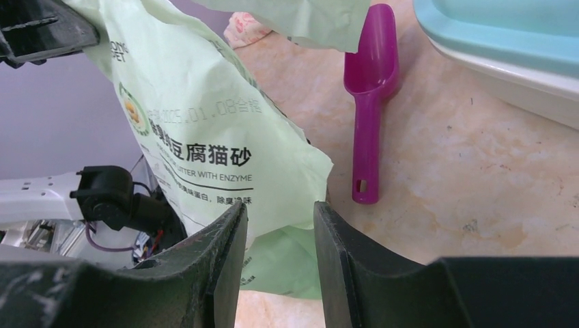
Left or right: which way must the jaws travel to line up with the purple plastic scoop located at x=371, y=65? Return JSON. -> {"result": "right"}
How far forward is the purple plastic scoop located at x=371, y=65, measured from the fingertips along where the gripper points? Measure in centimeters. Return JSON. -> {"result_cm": 22.9}
